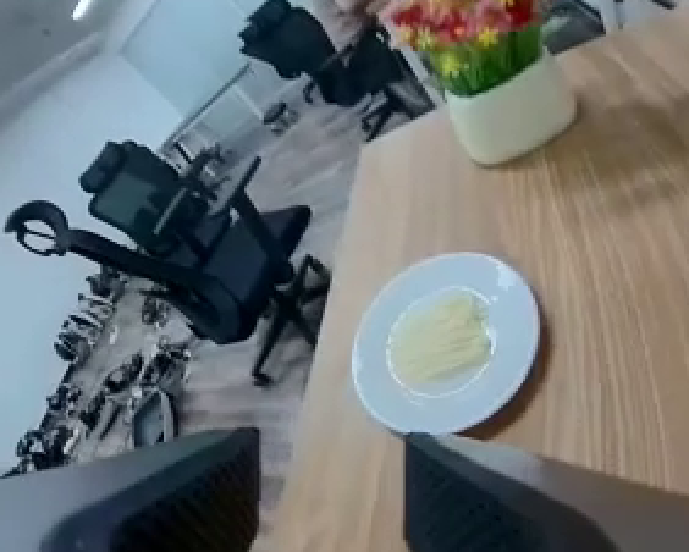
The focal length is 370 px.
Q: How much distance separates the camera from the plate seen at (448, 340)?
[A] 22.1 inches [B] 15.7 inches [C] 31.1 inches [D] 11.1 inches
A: D
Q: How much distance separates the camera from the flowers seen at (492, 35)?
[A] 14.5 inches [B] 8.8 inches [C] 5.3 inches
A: B
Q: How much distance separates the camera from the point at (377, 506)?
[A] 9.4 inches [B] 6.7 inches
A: A
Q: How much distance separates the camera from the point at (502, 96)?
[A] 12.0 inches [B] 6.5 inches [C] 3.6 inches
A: A
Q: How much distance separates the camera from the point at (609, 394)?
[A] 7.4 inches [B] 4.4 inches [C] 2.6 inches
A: A
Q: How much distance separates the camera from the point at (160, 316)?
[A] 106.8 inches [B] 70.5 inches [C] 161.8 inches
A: A
